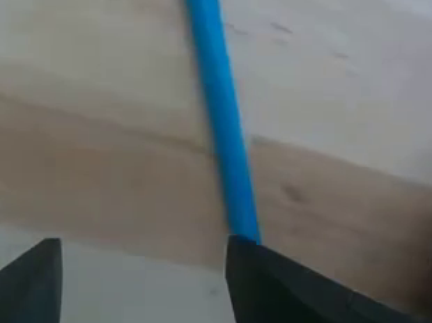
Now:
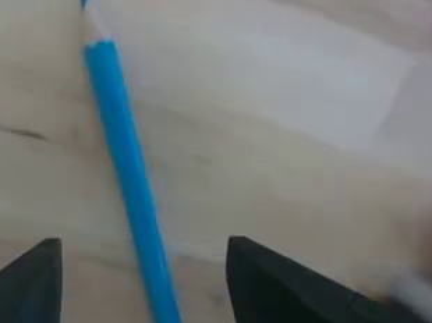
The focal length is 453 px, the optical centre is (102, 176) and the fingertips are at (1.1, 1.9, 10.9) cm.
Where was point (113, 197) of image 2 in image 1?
[189, 69]
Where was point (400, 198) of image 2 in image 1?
out of view
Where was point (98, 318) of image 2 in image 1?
[167, 210]
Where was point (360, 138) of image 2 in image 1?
out of view
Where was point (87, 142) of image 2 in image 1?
[163, 1]
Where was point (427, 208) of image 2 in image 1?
out of view
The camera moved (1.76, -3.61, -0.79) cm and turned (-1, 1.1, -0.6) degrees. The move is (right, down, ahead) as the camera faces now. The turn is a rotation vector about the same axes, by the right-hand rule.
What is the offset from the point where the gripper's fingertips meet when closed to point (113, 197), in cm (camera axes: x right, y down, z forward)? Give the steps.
Same point in image 1: (189, 69)
Lens distortion: small
With the camera's turn undone = (189, 69) rotated by (1, -1.1, 0.6) degrees = (182, 62)
Shift in y = 62 − 197 = -135 px
Pixels from centre = 62 − 176 = -114 px
Depth = (focal length × move down − pixels from centre × move ahead) ÷ shift = (453 × (-3.61) − (-114) × (-0.79)) ÷ (-135) = (-1635.33 − 90.06) ÷ (-135) = -1725.39 ÷ (-135) = 12.8 cm
Right of the camera = (x − centre x) × depth ÷ focal length = (113 − 102) × 12.8 ÷ 453 = 0.3 cm
Down from the camera = (y − centre y) × depth ÷ focal length = (197 − 176) × 12.8 ÷ 453 = 0.6 cm
From the fingertips = (right, down, depth) − fingertips = (0.3, 0.6, 12.8) − (1.1, 1.9, 10.9) = (-0.8, -1.3, 1.9) cm
Would closing now pinch that exact spot? no
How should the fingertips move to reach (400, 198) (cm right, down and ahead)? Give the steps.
Same point in image 1: out of view, so can't triangulate
Depth by eye ≈ 14.0 cm
Right of the camera = (x − centre x) × depth ÷ focal length = (400 − 102) × 14.0 ÷ 453 = 9.2 cm
Down from the camera = (y − centre y) × depth ÷ focal length = (198 − 176) × 14.0 ÷ 453 = 0.7 cm
From the fingertips = (right, down, depth) − fingertips = (9.2, 0.7, 14.0) − (1.1, 1.9, 10.9) = (8.1, -1.2, 3.1) cm
Would closing now pinch that exact spot? no
